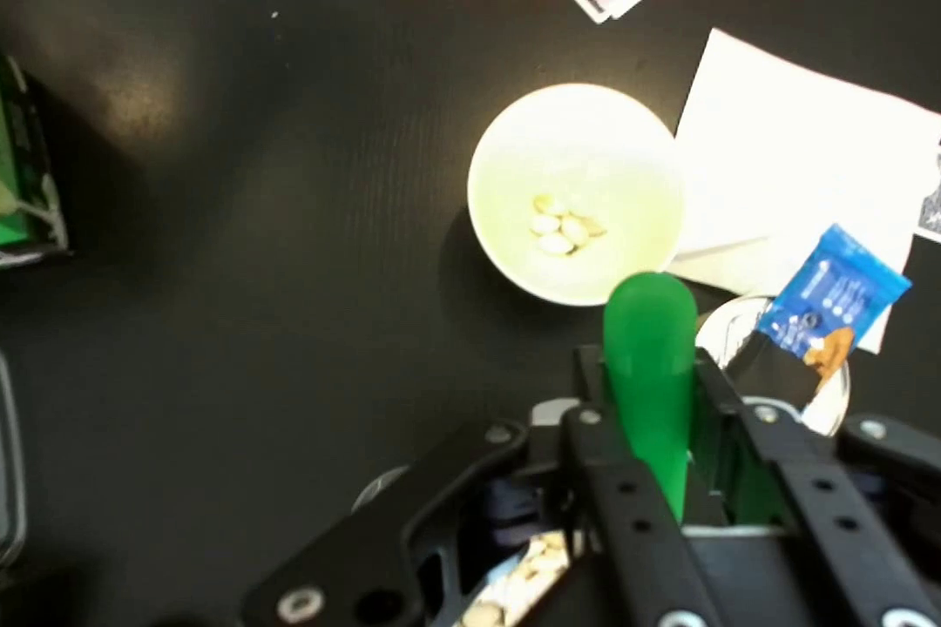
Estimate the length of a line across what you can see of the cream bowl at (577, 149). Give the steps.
True size ≈ 11.1 cm
Opposite edges: (467, 195), (683, 195)
Size in pixels = 683 - 467 = 216 px
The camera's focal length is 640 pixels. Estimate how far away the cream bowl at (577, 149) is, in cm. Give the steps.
Depth = focal length · true size / size in pixels = 640 · 11.1 / 216 = 32.9 cm
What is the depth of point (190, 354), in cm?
35.6
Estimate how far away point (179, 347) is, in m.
0.356
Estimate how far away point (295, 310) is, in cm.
36.4
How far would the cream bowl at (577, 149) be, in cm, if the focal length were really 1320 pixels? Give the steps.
Depth = focal length · true size / size in pixels = 1320 · 11.1 / 216 = 67.8 cm
